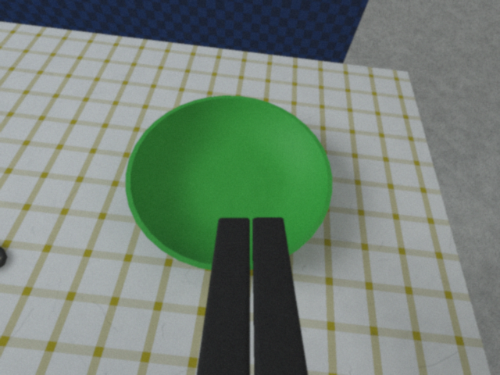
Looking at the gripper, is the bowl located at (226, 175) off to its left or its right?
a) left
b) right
a
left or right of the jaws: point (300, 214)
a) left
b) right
b
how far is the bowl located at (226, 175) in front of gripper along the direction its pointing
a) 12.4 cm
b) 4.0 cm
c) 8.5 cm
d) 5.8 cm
c
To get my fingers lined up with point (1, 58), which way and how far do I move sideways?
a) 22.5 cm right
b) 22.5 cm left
b
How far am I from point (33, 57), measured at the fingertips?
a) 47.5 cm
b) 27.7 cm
b
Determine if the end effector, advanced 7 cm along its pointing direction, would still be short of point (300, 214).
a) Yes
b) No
b
